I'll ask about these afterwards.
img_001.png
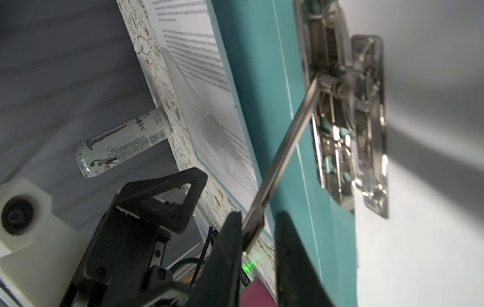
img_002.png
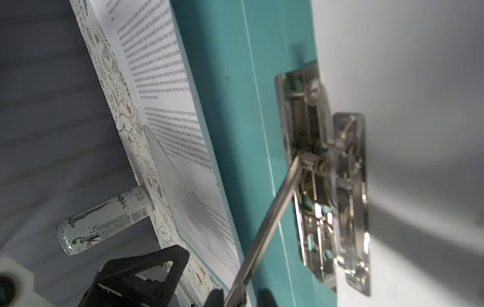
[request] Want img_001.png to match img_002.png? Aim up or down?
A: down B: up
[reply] B
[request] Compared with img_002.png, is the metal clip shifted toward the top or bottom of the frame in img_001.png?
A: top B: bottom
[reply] A
